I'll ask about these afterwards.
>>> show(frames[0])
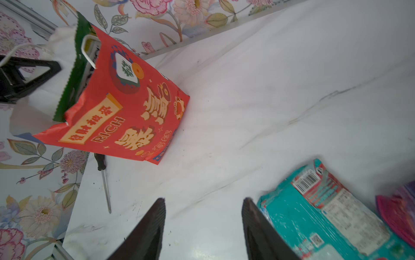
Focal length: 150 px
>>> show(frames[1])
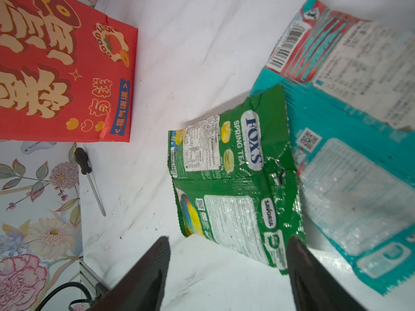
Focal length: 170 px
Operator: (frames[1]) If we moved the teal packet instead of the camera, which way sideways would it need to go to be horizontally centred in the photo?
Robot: Left
